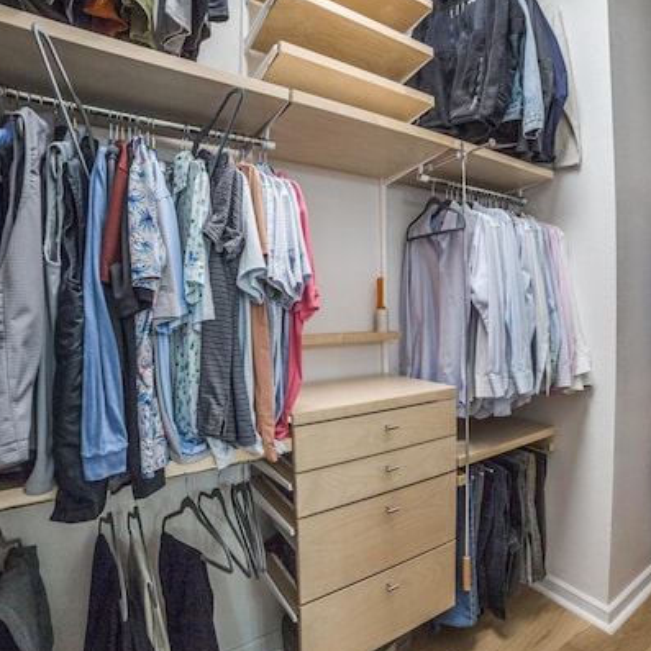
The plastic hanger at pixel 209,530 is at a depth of 114 centimetres.
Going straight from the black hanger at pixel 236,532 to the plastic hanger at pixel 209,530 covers 7 centimetres.
